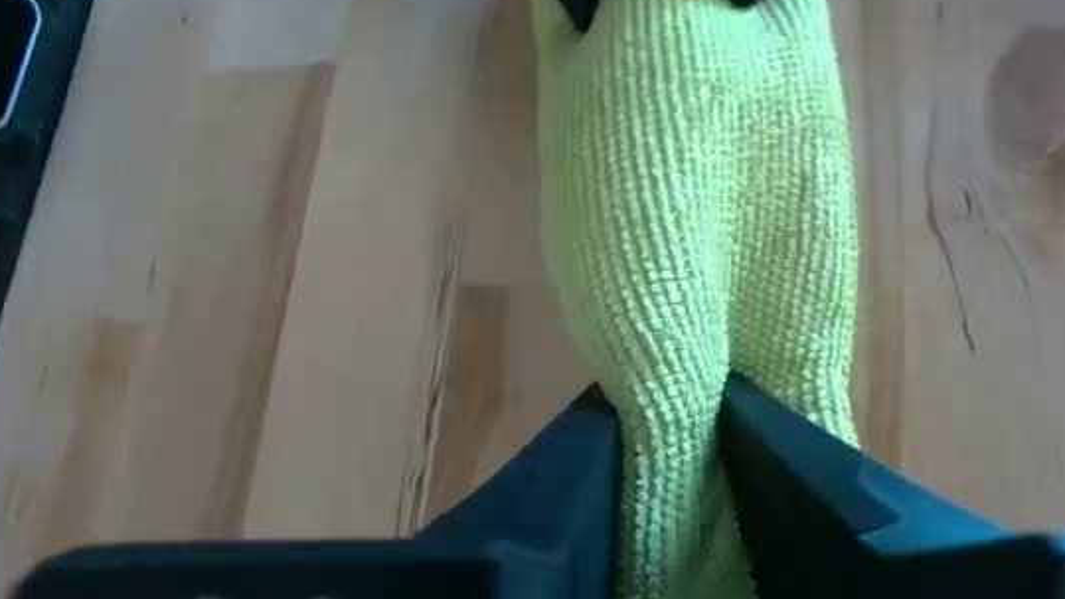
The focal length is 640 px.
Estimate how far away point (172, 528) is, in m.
0.124
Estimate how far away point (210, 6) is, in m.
0.146
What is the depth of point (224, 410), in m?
0.125
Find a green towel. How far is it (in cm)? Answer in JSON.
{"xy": [698, 196], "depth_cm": 9.0}
